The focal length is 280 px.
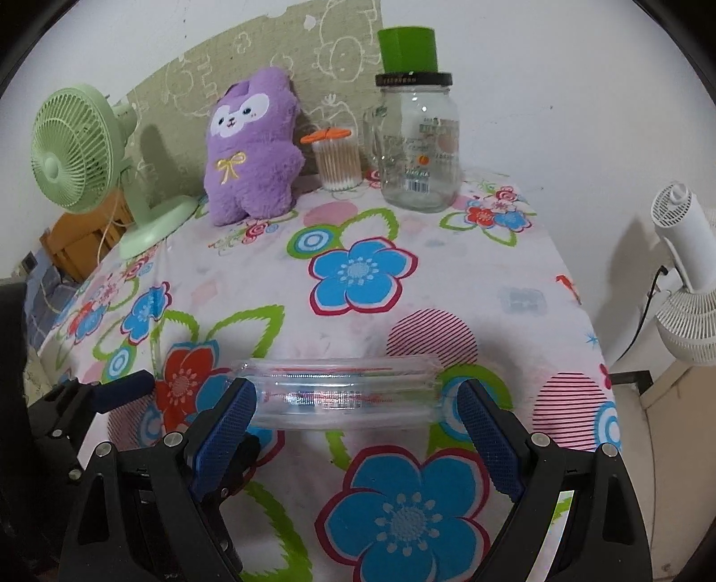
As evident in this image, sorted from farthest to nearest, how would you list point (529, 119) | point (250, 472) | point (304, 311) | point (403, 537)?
point (529, 119)
point (304, 311)
point (250, 472)
point (403, 537)

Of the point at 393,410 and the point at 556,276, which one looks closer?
the point at 393,410

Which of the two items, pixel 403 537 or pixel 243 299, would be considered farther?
pixel 243 299

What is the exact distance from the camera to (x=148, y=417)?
5.56 inches

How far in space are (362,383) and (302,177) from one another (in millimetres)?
357

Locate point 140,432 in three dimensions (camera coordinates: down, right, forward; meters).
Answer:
(0.088, -0.150, 0.133)

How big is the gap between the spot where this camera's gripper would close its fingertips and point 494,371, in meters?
0.08

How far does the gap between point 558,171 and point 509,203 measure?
0.17 metres

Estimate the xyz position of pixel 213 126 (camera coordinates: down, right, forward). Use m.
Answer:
(-0.235, -0.185, 0.266)

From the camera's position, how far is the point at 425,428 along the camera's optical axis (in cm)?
12.3

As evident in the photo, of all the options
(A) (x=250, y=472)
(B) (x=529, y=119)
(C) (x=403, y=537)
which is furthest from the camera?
(B) (x=529, y=119)

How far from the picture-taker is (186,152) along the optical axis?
378mm

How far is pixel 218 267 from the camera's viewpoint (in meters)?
0.25

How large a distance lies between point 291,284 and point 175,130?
43.2 centimetres

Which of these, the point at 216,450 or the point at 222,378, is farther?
the point at 222,378

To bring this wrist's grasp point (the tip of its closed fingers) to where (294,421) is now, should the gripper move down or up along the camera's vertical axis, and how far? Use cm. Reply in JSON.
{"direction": "down", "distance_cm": 1.8}

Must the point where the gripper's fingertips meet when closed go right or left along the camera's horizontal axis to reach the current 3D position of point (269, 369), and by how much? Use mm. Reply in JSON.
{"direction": "left", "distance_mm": 44}

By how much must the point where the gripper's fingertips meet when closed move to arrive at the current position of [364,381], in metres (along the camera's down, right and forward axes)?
(-0.003, 0.003, -0.007)

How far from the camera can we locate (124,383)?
0.12 meters

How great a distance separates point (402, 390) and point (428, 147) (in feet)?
0.68

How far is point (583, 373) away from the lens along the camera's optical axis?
0.12m

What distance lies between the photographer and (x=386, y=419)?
0.12 metres

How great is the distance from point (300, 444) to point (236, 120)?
33.9 cm

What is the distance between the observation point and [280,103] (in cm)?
25.6

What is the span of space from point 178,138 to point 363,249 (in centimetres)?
43.9

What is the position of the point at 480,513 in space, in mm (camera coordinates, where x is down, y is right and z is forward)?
(93, 56, 88)

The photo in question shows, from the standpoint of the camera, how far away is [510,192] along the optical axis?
0.28m
